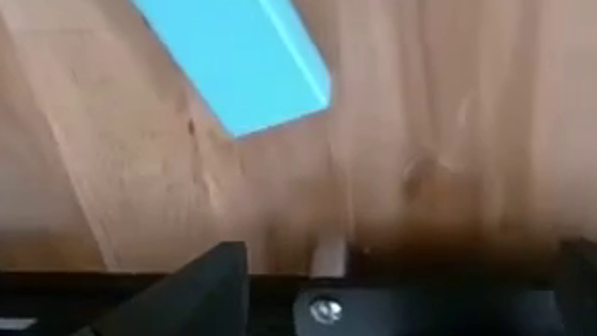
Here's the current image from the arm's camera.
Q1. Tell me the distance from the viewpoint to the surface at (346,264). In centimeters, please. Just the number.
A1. 22.7

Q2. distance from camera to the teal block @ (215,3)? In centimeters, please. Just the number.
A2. 15.7

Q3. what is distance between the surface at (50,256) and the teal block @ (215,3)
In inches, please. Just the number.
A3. 5.4

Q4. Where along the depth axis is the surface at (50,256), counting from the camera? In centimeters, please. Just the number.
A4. 25.1

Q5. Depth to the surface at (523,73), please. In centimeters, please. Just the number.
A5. 17.7

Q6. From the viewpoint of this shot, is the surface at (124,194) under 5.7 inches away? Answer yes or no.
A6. No

